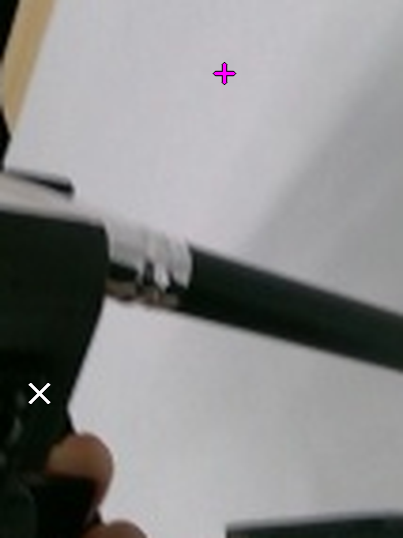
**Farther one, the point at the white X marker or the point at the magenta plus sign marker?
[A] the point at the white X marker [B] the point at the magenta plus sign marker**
B

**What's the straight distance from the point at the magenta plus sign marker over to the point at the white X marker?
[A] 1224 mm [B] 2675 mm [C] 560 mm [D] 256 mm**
D

